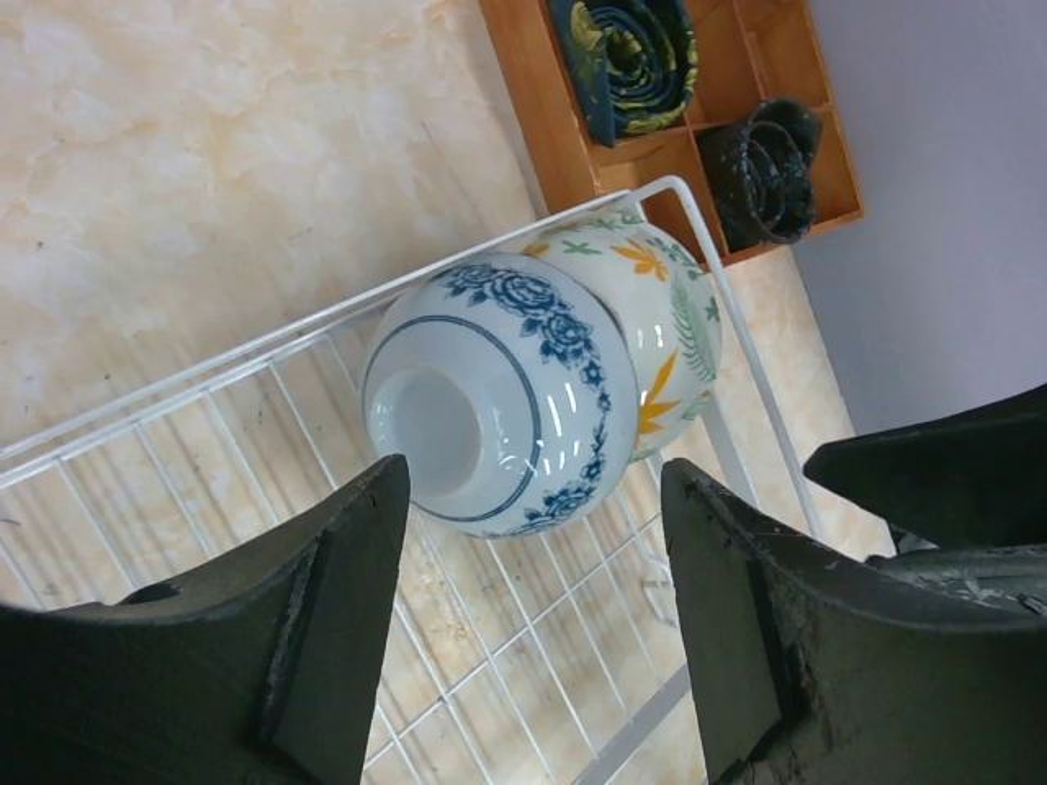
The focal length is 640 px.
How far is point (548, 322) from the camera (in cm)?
21.8
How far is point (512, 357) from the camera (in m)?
0.21
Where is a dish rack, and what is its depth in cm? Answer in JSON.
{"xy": [535, 666], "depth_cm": 36.4}
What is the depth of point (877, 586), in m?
0.08
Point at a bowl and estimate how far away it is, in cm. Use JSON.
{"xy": [499, 380], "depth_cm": 21.0}
